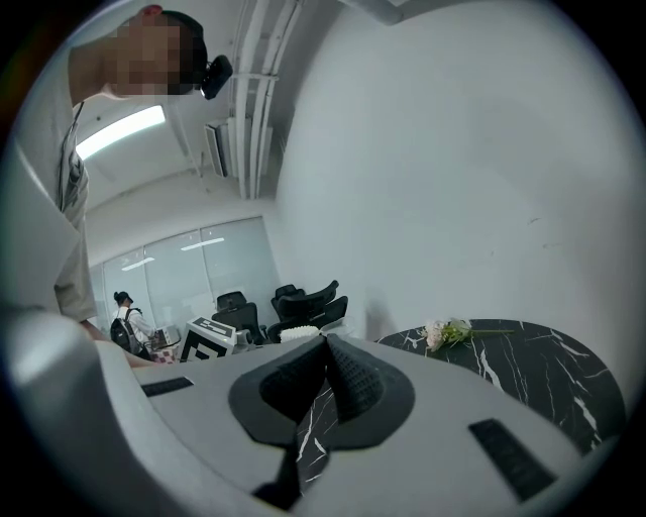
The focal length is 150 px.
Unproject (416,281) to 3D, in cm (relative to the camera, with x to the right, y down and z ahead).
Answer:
(41.5, 9.9, 64.1)

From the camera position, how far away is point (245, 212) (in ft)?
8.271

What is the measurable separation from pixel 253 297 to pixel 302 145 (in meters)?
2.219

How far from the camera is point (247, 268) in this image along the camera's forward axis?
2374mm

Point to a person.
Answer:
(129, 317)

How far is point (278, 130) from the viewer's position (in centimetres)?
181.0

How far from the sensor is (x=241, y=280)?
90.39 inches

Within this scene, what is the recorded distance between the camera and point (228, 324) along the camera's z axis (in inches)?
61.41

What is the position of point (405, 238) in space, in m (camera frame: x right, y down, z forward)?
(0.362, -0.095, 0.649)

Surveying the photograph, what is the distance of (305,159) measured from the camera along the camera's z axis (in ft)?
4.287

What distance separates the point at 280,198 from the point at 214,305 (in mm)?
2026

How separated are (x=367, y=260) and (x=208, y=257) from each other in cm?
250.6

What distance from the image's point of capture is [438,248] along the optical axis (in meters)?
0.517

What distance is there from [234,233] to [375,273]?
2460 millimetres

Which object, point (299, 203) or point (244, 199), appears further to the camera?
point (244, 199)

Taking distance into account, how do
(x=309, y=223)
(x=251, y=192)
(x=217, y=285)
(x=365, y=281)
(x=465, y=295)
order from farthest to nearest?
(x=251, y=192) → (x=217, y=285) → (x=309, y=223) → (x=365, y=281) → (x=465, y=295)

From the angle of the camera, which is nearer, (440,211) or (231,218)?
(440,211)

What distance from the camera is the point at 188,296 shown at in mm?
1906
